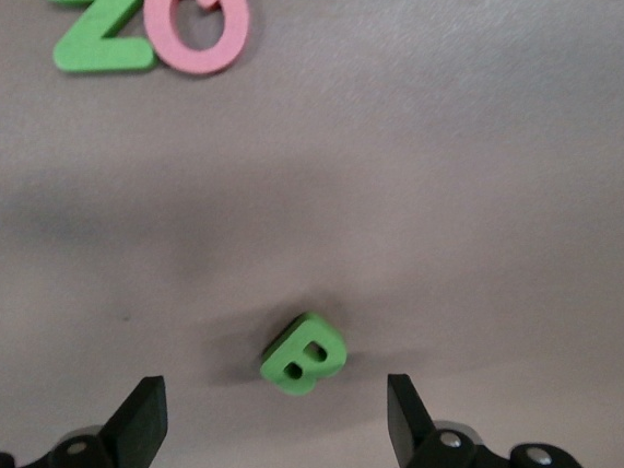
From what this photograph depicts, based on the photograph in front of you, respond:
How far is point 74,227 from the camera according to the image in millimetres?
150

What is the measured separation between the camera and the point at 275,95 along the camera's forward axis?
5.58 inches

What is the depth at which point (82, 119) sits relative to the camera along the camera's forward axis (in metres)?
0.140

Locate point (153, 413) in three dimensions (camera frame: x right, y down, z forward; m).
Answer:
(-0.052, 0.059, 0.138)

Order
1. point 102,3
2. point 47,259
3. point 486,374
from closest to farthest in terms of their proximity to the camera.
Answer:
point 102,3, point 47,259, point 486,374

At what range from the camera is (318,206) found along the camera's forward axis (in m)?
0.153

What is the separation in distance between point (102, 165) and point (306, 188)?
72mm

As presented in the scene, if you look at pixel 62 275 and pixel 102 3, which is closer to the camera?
pixel 102 3

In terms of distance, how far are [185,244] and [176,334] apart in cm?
3.7

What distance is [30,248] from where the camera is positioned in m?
0.151

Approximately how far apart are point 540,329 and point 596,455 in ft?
0.234

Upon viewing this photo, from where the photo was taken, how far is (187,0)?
0.432 feet

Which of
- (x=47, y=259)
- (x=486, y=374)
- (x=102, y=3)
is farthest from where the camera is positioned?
(x=486, y=374)

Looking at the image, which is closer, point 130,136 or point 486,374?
point 130,136

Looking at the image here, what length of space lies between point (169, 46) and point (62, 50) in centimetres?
3.3

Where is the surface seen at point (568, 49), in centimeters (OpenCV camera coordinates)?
(8.7, -6.2, 14.3)

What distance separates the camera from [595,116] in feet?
0.489

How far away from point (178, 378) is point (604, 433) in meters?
0.184

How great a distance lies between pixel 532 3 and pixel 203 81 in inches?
4.37

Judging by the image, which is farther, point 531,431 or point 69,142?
point 531,431

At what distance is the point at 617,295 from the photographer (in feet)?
0.552

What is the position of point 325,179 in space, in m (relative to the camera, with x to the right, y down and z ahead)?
(0.005, -0.019, 0.150)

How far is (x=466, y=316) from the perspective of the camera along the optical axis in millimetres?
167
